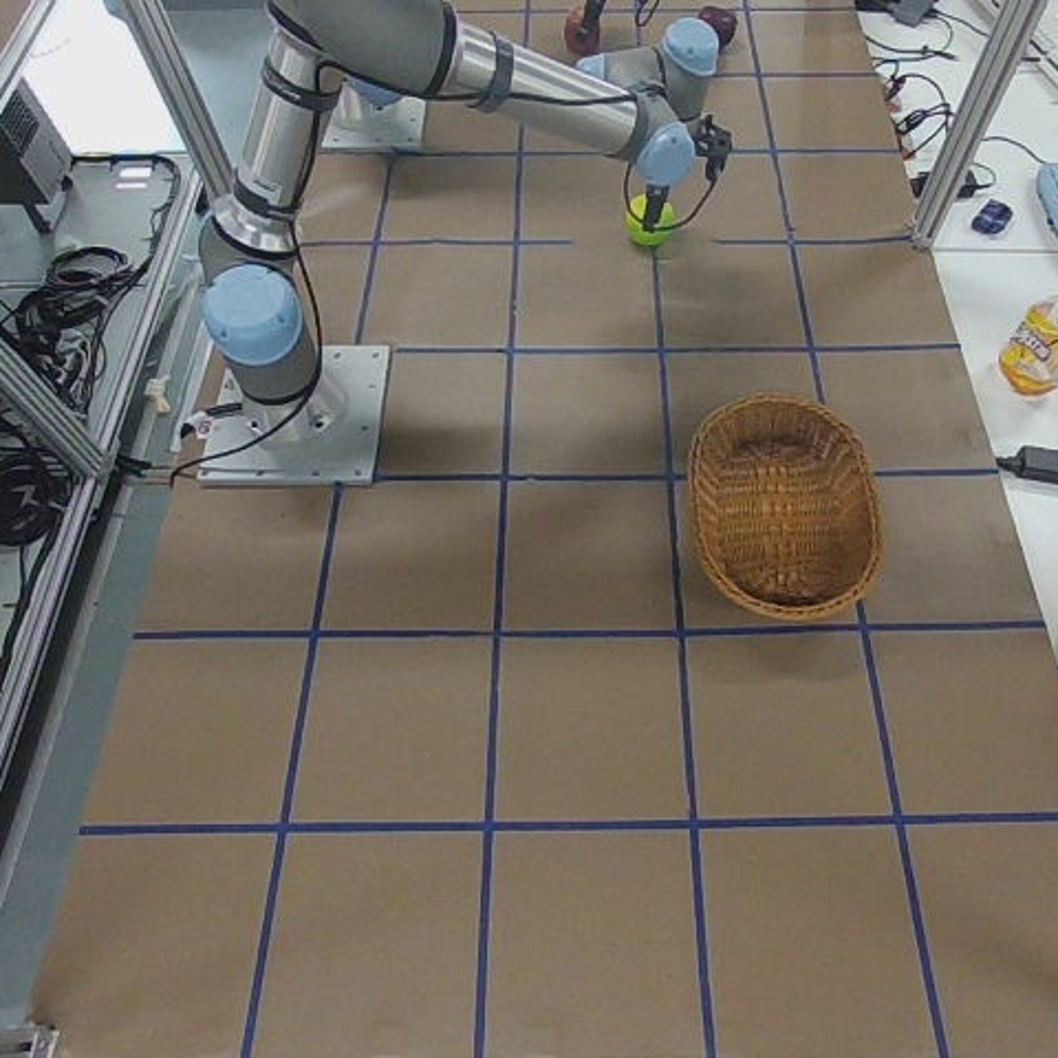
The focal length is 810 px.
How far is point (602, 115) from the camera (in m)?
0.957
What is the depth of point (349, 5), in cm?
78.2
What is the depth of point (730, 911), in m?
0.898
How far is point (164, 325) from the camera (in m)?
2.283
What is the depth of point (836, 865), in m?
0.921
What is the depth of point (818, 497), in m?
1.138
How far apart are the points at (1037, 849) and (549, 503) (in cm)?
72.9
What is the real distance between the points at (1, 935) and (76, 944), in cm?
102.5
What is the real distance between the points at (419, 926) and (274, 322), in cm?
73.7
